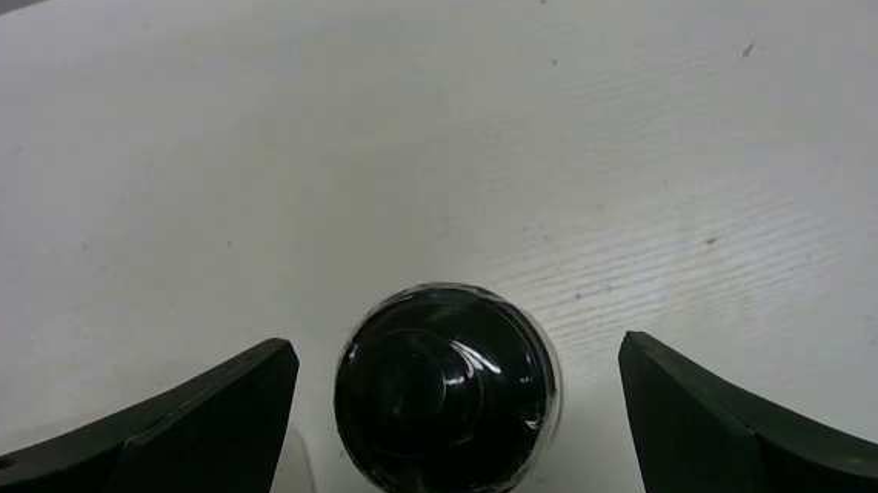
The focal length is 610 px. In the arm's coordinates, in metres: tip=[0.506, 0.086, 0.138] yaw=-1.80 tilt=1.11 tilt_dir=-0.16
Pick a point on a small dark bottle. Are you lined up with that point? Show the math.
Small dark bottle: pixel (448, 373)
Where the gripper would land, going straight down: (456, 349)
Offset right in the picture ≈ 0.004 m
Offset up in the picture ≈ -0.007 m
Picture right, in the arm's axes = (cos(yaw), sin(yaw)) = (cos(-1.80), sin(-1.80)) = (-0.227, -0.974)
Picture up, in the arm's axes = (-sin(yaw), cos(yaw)) = (0.974, -0.227)
Move = offset right × picture right + offset up × picture up = 0.004 × (-0.227, -0.974) + (-0.007) × (0.974, -0.227) = (-0.008, -0.002) m
New position = tip + move = (0.506, 0.086) + (-0.008, -0.002) = (0.498, 0.084) m
Distance to move = √((-0.008)² + (-0.002)²) = 0.008 m
Lined up (within 0.02 m)? 0.008 < 0.02, so yes
